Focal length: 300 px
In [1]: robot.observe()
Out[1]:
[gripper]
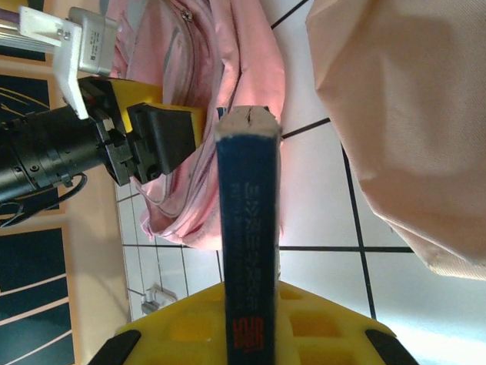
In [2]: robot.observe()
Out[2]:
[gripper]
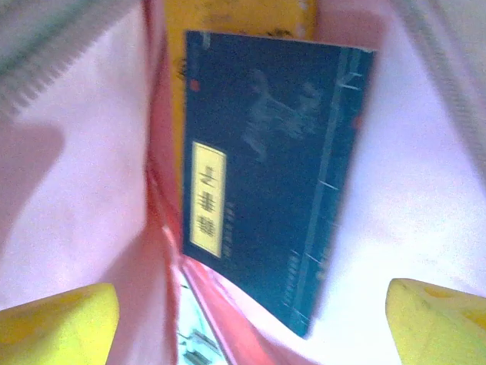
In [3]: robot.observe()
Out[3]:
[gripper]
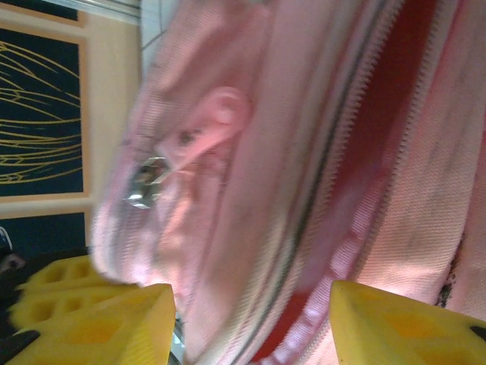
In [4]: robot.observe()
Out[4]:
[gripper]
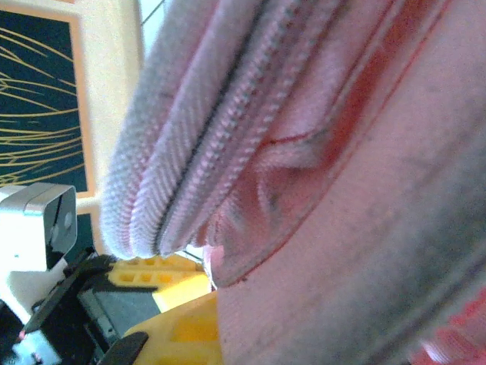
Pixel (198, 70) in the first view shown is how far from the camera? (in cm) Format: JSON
{"estimate_cm": 28.7}
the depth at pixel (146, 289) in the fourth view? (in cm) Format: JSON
{"estimate_cm": 18.2}
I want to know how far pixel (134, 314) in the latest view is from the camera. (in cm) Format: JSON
{"estimate_cm": 18.2}
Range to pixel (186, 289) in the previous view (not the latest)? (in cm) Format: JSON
{"estimate_cm": 10.9}
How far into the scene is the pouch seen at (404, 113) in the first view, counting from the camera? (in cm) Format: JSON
{"estimate_cm": 17.3}
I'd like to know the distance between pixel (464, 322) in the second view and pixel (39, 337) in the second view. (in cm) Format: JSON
{"estimate_cm": 9.0}
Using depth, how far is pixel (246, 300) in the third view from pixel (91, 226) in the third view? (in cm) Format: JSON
{"estimate_cm": 65.9}
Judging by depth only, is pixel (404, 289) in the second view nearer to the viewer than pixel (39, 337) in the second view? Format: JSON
{"estimate": false}
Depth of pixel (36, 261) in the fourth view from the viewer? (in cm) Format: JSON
{"estimate_cm": 17.0}
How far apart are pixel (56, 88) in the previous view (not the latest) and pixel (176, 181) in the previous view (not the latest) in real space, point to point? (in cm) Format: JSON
{"estimate_cm": 64.4}
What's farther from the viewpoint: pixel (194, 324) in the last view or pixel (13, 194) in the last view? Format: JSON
{"estimate": "pixel (13, 194) in the last view"}
